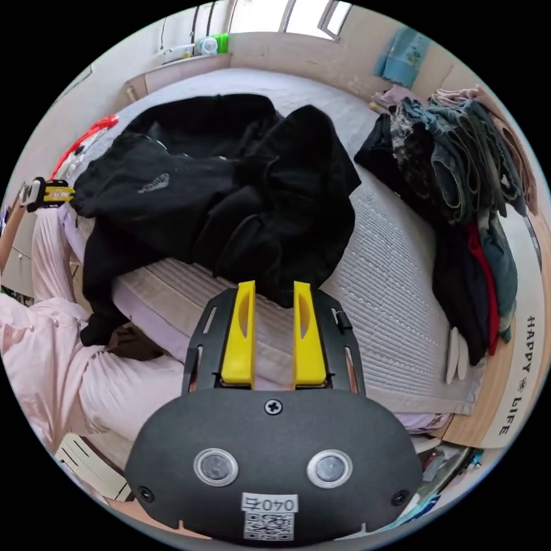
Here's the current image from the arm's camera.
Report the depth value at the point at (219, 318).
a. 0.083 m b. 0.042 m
a. 0.083 m
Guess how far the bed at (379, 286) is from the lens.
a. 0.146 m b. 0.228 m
b. 0.228 m
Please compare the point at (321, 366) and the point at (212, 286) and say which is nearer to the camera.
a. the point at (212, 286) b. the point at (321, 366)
b. the point at (321, 366)
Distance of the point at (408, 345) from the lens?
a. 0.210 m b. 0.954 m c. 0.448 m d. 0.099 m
a. 0.210 m
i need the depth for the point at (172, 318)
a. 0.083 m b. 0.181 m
b. 0.181 m
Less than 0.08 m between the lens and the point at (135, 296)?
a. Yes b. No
b. No
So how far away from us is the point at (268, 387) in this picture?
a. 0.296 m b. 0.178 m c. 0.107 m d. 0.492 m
b. 0.178 m
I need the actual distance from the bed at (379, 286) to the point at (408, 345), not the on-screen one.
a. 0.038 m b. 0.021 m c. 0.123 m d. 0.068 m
c. 0.123 m
